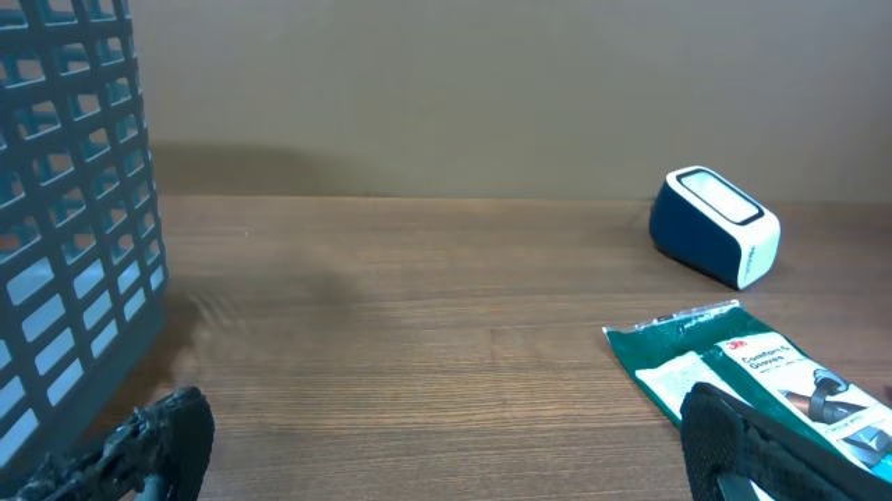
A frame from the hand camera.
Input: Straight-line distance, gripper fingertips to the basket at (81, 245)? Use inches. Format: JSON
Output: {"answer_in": 10.7}
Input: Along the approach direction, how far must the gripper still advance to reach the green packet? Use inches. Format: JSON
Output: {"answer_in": 8.6}
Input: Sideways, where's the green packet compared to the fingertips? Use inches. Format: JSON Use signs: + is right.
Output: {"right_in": 8.1}
